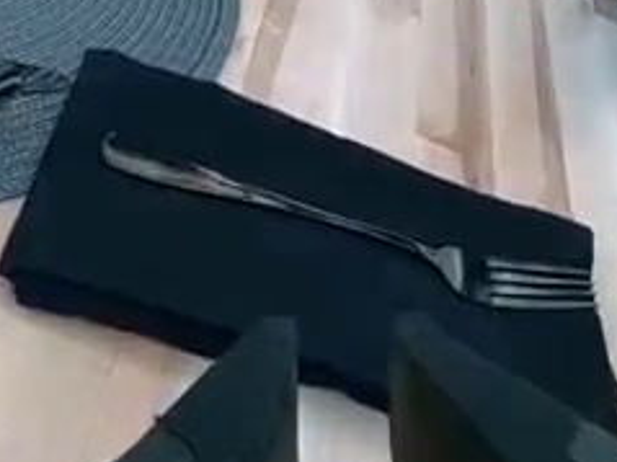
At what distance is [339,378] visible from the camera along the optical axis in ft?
0.964

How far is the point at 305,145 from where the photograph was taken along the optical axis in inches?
13.88

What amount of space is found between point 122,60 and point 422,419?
28.0 cm

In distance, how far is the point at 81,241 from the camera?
279mm

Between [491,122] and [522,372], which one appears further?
[491,122]

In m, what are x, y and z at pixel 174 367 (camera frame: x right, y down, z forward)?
(-0.044, 0.044, 0.272)

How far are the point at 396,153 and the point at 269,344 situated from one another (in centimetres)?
30.4

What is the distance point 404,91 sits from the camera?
0.425 meters

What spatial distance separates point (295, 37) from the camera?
414mm

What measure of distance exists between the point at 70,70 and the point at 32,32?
25mm

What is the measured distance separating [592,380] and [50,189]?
224 millimetres

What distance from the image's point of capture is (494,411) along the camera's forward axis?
0.256 feet

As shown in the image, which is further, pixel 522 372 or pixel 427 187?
pixel 427 187

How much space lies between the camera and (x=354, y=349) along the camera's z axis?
301mm

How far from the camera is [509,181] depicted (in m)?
0.416

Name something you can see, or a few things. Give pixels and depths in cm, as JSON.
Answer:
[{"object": "fork", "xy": [342, 223], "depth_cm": 33.6}]

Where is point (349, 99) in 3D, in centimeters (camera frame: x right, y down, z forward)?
(1.9, -6.3, 40.3)

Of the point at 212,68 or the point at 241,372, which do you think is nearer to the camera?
the point at 241,372
